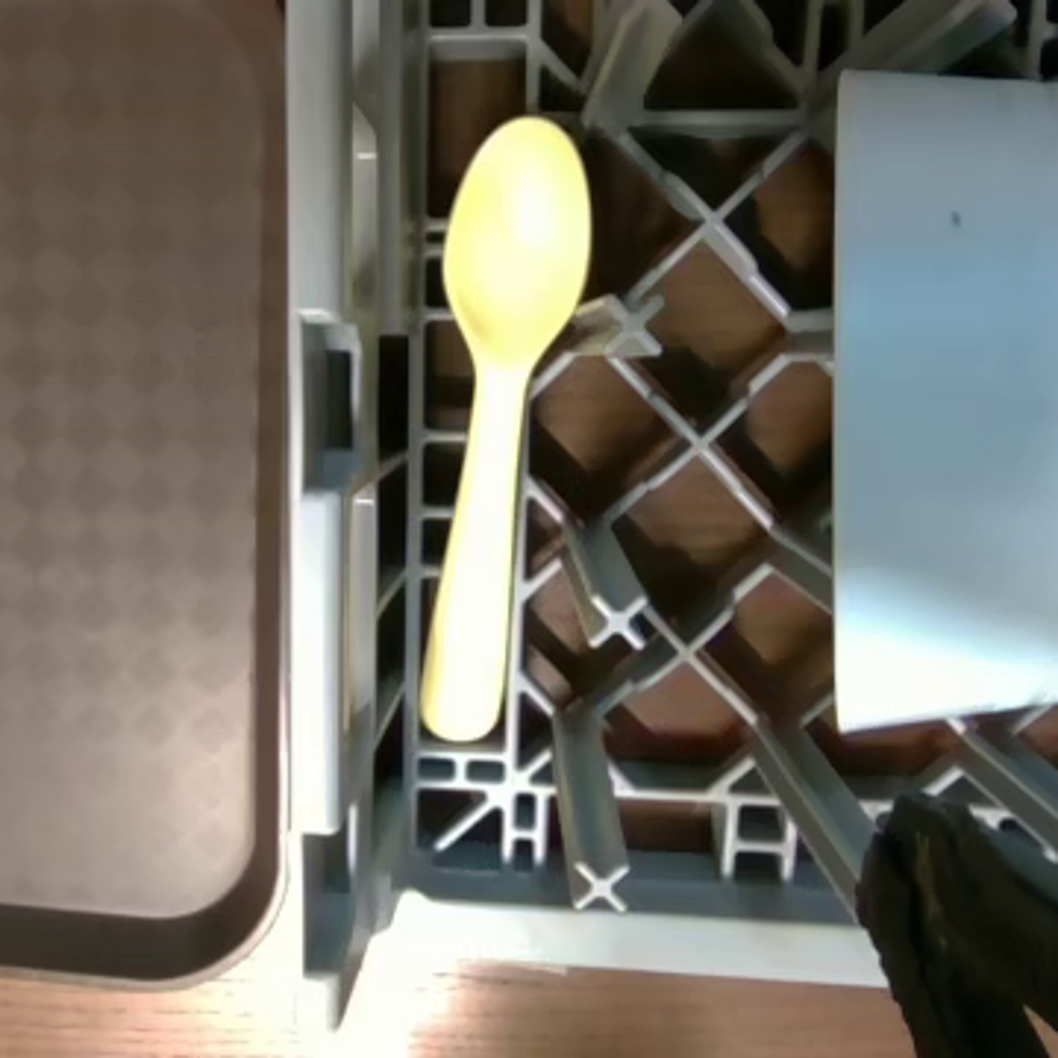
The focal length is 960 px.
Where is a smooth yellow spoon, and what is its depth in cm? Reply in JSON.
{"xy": [515, 263], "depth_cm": 21.3}
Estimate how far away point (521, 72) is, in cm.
23.5
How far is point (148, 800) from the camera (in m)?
0.290
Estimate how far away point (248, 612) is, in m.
0.275
